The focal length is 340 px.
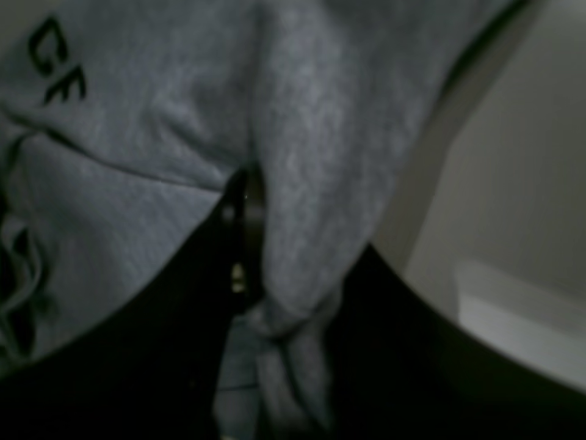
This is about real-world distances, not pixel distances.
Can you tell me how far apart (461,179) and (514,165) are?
0.014 meters

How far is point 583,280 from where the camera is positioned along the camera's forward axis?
98 mm

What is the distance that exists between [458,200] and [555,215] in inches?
0.99

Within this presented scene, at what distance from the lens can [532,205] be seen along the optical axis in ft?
0.326

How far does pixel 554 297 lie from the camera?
10.1 centimetres

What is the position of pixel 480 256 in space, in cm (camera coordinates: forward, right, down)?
(10.7, 5.9, 1.1)

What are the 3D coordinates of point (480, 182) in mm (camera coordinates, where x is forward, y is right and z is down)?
(104, 57, -11)

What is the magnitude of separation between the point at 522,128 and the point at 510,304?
0.053m

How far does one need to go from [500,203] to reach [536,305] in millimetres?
33

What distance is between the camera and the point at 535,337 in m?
0.105

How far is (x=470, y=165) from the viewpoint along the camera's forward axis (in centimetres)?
10.4

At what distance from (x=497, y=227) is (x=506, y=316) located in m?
0.029

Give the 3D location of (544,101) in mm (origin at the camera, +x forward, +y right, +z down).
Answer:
(96, 70, -33)

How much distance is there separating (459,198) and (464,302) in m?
0.034

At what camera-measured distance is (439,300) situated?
0.115 meters

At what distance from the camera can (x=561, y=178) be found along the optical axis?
96 mm

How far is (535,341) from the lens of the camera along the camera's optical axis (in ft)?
0.346

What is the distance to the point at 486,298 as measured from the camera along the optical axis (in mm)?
109
